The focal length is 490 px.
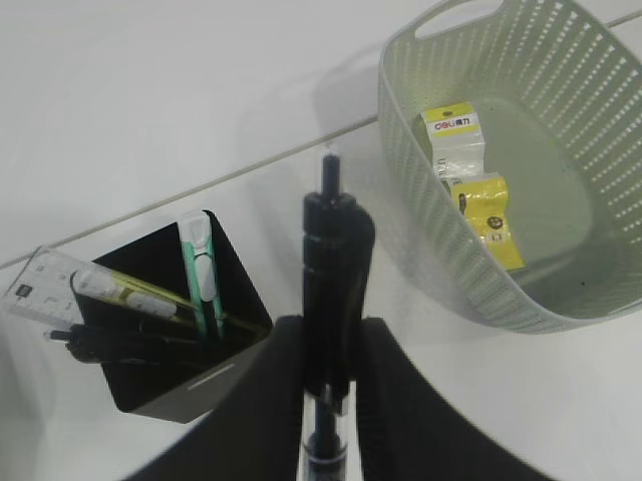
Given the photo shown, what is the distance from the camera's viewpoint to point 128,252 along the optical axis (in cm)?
24.7

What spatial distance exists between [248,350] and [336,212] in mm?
149

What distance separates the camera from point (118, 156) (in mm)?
385

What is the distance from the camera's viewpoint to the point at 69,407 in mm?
309

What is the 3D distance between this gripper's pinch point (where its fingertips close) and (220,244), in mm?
145

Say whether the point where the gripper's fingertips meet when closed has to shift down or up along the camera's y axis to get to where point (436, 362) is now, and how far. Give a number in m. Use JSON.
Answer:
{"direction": "down", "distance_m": 0.059}

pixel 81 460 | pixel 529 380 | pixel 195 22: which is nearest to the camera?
pixel 81 460

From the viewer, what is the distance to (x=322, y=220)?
0.103 metres

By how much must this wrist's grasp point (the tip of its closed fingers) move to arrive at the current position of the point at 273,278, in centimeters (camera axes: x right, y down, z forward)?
(-3.6, 0.7, 22.5)

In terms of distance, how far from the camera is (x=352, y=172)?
382 mm

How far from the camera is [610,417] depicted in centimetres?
31.0

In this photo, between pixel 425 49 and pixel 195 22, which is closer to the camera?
pixel 425 49

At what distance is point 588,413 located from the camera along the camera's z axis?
311mm

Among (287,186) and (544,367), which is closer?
(544,367)

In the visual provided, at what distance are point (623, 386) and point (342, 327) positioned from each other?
0.292 meters

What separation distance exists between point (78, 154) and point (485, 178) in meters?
0.306

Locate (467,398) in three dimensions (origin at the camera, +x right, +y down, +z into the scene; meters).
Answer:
(0.092, 0.111, 0.314)

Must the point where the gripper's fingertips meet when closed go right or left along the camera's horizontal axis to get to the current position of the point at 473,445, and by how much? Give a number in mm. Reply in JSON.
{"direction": "right", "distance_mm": 19}

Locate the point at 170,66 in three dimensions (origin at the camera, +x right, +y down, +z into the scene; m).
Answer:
(-0.129, -0.133, 0.422)

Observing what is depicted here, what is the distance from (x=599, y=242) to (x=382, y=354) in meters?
0.319

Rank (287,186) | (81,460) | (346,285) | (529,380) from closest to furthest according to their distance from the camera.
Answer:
(346,285) < (81,460) < (529,380) < (287,186)

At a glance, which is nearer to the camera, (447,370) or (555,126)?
(447,370)

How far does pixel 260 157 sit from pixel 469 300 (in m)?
0.188

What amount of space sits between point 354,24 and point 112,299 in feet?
1.059

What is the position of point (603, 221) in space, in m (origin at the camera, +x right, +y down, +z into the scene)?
(0.204, -0.001, 0.361)

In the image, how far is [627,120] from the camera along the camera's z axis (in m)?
0.331

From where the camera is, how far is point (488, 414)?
12.20 inches
